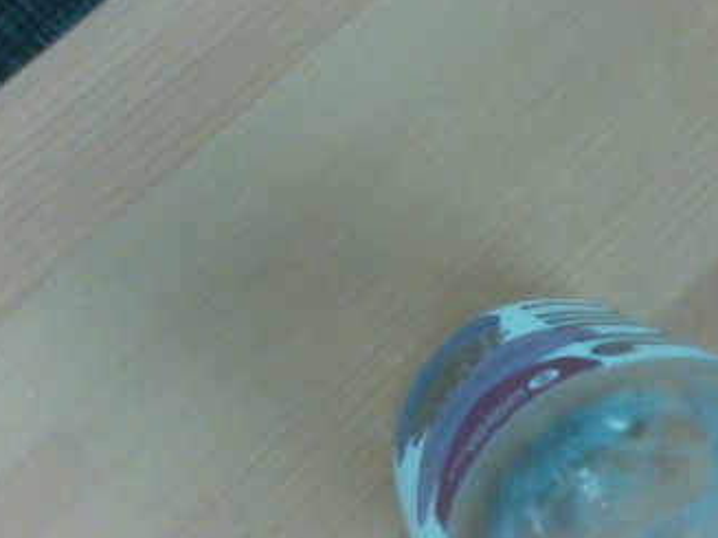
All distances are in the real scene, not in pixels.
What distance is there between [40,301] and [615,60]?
0.158 metres

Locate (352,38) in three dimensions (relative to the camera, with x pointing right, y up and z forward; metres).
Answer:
(-0.002, 0.058, 0.334)

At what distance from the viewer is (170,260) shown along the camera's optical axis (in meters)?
0.335

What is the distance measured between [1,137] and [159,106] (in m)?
0.039

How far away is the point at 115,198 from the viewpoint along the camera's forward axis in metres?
0.332

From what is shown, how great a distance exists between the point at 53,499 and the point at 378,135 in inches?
4.79

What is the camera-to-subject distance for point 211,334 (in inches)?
13.27

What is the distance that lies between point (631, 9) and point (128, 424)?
16.6cm

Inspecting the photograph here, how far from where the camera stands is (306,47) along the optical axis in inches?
13.12

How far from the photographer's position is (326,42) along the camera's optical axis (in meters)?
0.334

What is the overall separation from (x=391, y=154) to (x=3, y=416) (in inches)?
4.58

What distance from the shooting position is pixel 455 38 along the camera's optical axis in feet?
1.105

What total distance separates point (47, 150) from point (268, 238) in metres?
0.059

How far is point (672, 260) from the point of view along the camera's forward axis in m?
0.346

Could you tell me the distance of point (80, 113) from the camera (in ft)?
1.080

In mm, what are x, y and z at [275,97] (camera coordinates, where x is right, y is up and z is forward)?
(-21, 43, 334)

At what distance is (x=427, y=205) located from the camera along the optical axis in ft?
1.113

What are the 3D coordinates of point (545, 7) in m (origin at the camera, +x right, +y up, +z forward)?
(0.048, 0.067, 0.339)
